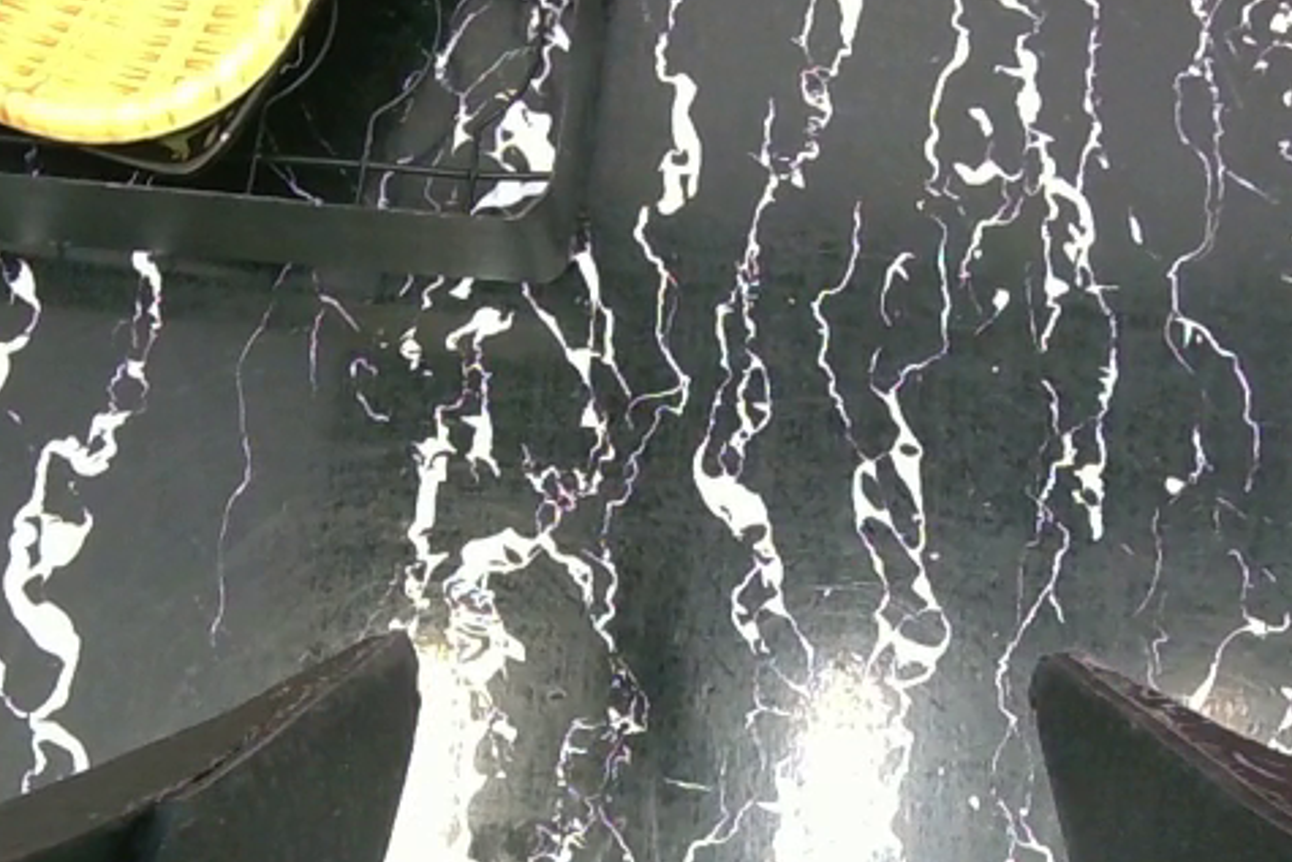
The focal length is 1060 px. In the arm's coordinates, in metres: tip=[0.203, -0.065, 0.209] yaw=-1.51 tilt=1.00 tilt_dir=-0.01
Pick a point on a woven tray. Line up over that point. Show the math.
Woven tray: pixel (99, 6)
Going straight down, the gripper lands at: (673, 672)
Error right in the picture ≈ -0.179 m
Error up in the picture ≈ 0.198 m
Picture right, in the arm's axes = (cos(yaw), sin(yaw)) = (cos(-1.51), sin(-1.51)) = (0.061, -0.998)
Picture up, in the arm's axes = (-sin(yaw), cos(yaw)) = (0.998, 0.061)
Move = error right × picture right + error up × picture up = -0.179 × (0.061, -0.998) + 0.198 × (0.998, 0.061) = (0.187, 0.191) m
New position = tip + move = (0.203, -0.065) + (0.187, 0.191) = (0.390, 0.126) m
Length of the move = √(0.187² + 0.191²) = 0.267 m
Lined up before moving (within 0.02 m)? 0.267 ≥ 0.02, so no
